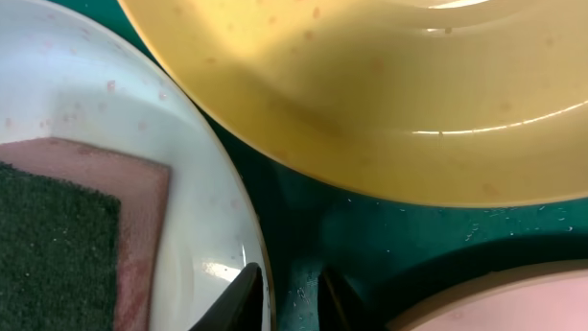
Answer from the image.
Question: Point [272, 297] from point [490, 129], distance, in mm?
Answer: 89 millimetres.

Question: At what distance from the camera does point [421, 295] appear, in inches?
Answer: 4 inches.

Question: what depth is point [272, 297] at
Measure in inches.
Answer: 4 inches.

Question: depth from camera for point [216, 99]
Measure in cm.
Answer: 9 centimetres.

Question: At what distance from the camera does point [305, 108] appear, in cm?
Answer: 10 centimetres.

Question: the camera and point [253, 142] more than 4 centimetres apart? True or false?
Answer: True.

